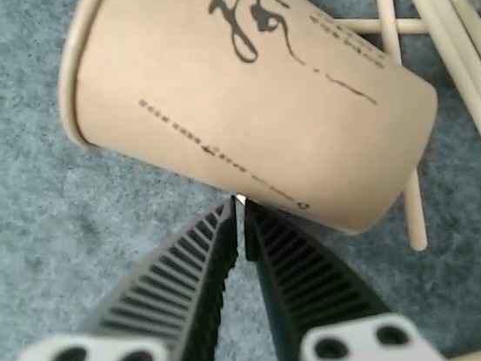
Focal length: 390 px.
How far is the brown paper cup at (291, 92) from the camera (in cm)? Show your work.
Actual size ≈ 9.3 cm
Edge pixels: (72, 21), (428, 137)
Size in the image = √((428 − 72)² + (137 − 21)²) = 374 px
Distance = focal length × actual size ÷ size in the image = 390 × 9.3 ÷ 374 = 9.7 cm
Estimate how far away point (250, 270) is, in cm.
14.7
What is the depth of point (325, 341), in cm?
7.3
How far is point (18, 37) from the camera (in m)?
0.154
